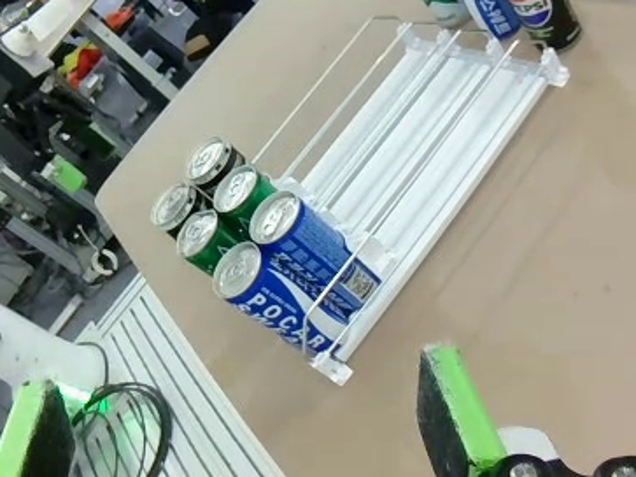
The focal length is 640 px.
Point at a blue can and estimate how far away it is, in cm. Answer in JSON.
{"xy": [309, 251], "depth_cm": 52.2}
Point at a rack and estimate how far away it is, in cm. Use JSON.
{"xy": [405, 146], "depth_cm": 68.1}
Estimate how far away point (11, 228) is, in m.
2.666
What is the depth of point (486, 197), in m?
0.582
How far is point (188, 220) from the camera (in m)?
0.628
